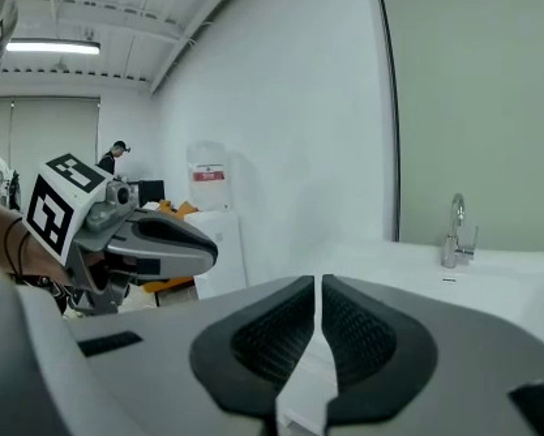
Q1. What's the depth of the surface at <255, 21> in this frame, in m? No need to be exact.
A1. approx. 1.02 meters

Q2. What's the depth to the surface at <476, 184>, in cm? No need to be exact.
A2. approx. 50 centimeters

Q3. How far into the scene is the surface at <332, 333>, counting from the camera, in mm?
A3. approx. 97 millimeters

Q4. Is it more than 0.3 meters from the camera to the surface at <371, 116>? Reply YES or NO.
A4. YES

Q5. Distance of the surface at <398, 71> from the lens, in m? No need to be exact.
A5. approx. 0.61 meters

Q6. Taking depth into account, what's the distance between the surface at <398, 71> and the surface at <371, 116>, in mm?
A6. approx. 311 millimeters

